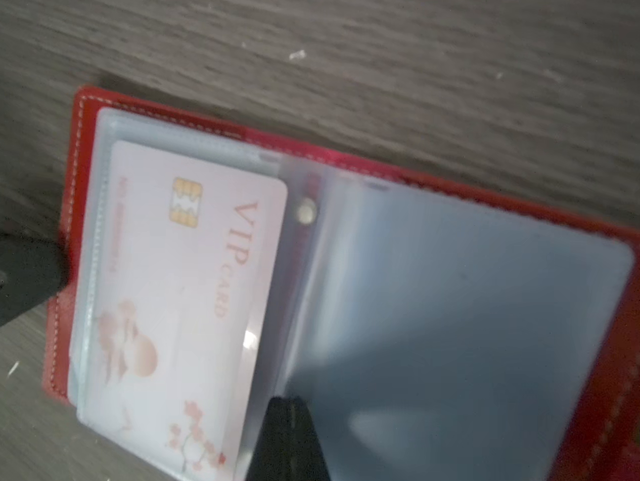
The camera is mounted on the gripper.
The camera is separated from the whitish-pink VIP credit card at pixel (189, 292) by 0.09 metres.
End to end, the whitish-pink VIP credit card at pixel (189, 292) spans about 0.08 metres.
